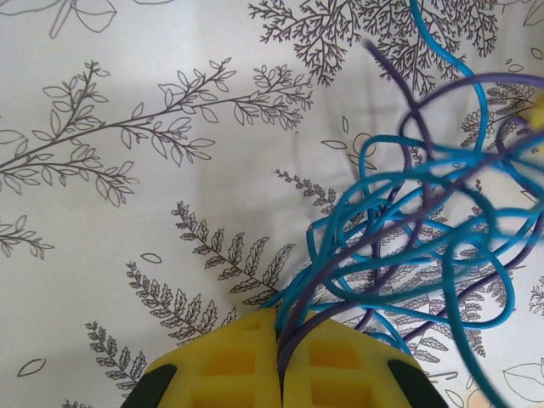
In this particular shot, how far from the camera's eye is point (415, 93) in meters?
0.101

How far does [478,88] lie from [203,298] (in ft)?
0.353

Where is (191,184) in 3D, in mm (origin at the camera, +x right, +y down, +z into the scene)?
(-22, -5, 88)

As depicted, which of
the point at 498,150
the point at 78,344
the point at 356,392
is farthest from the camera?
the point at 498,150

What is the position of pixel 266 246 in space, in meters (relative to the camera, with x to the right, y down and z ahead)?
(-0.002, 0.012, 0.094)

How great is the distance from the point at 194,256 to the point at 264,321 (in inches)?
1.00

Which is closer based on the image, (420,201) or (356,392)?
(356,392)

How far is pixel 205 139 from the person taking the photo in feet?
0.288

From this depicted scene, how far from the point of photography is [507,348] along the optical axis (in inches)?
4.60

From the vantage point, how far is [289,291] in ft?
0.302

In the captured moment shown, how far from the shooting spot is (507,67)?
0.357 ft

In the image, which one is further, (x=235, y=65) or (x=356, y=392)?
(x=235, y=65)

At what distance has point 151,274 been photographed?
8.7cm

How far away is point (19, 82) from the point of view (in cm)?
7.7

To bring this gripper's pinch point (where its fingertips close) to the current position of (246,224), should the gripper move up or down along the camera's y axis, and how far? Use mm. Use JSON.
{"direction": "up", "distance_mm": 29}

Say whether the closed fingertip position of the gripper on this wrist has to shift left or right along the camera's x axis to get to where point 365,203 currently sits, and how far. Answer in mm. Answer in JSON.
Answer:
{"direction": "right", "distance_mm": 24}

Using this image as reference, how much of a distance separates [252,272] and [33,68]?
7.4 centimetres

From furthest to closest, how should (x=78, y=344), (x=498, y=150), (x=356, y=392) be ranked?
(x=498, y=150) > (x=78, y=344) > (x=356, y=392)

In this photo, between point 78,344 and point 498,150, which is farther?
point 498,150

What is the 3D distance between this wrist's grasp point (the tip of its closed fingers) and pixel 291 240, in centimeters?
2.4

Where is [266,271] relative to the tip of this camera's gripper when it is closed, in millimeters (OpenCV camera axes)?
(-4, -15, 0)

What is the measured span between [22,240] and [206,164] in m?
0.048

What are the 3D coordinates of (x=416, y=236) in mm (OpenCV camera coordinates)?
(43, 10, 100)

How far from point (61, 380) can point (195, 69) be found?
0.284 feet

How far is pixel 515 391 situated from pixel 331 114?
120 millimetres

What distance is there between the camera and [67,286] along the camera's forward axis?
8.2 cm

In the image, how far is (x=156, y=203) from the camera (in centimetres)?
8.6
